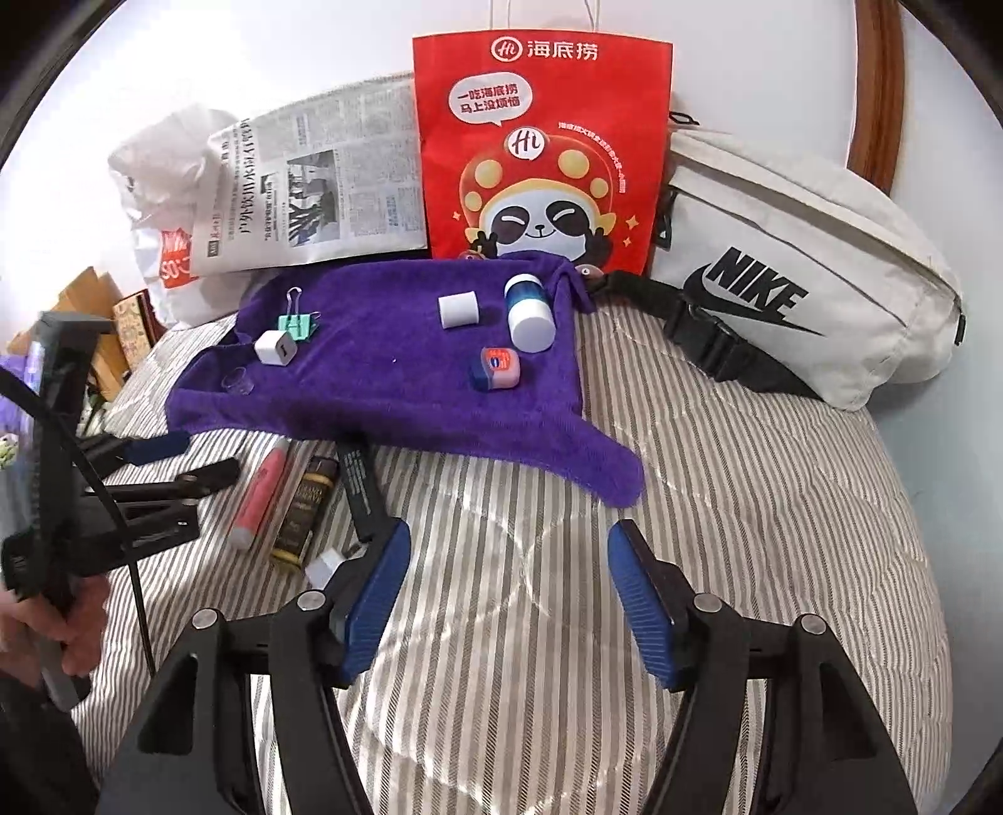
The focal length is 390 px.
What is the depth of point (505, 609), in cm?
18.1
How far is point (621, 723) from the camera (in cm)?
13.7
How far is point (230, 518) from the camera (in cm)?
21.2
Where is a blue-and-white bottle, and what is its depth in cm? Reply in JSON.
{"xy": [529, 313], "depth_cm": 28.6}
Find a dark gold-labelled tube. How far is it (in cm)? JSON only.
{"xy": [304, 508], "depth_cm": 21.0}
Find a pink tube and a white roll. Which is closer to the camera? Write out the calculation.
Pink tube: pixel (259, 495), depth ≈ 21.3 cm
White roll: pixel (458, 308), depth ≈ 31.7 cm
Compare the depths: 21.3 < 31.7
Closer to the camera: pink tube
